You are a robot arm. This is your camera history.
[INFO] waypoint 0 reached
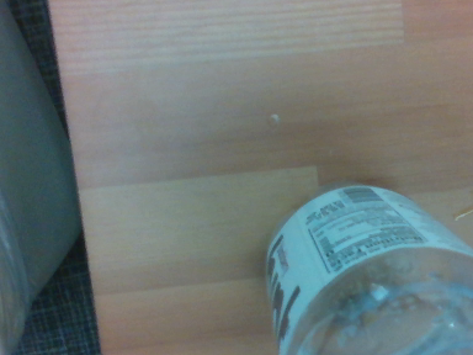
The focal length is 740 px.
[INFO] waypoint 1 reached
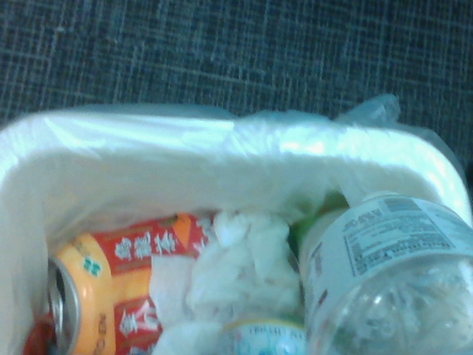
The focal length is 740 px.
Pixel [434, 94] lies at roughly 79.1 centimeters from the camera.
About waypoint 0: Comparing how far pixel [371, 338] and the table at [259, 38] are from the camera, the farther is the table at [259, 38].
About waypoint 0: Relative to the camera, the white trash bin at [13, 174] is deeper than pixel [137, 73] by 23.4 centimeters.
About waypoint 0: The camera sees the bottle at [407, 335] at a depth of 14.8 centimeters.
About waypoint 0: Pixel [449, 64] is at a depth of 28.6 centimeters.
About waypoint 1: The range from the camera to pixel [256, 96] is 75.8 centimeters.
